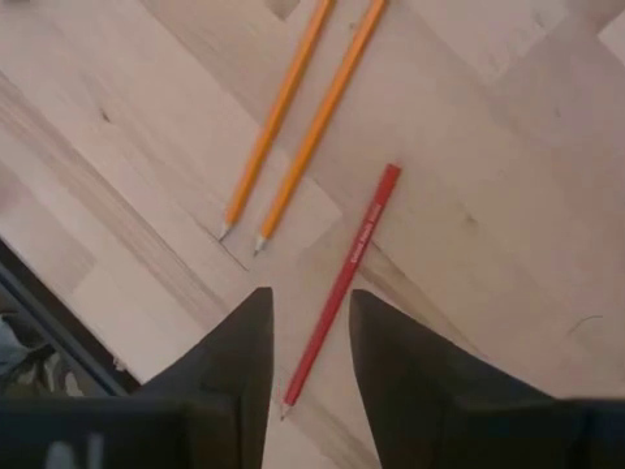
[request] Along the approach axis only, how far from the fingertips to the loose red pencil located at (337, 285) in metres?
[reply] 0.120 m.
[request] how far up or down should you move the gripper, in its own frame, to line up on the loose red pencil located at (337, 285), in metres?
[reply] Down: 0.056 m.
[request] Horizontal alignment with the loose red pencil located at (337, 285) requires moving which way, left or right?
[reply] Right.
